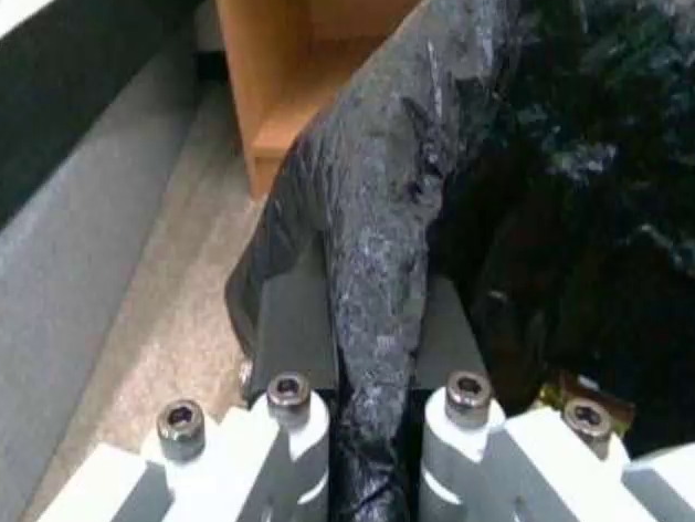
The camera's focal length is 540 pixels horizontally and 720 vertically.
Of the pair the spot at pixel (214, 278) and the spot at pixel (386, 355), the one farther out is the spot at pixel (214, 278).
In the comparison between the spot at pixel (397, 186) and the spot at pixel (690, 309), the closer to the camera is the spot at pixel (397, 186).
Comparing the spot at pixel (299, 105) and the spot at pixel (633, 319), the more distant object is the spot at pixel (299, 105).
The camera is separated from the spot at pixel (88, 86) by 23 in.
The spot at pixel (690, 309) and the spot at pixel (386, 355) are 6 in apart.
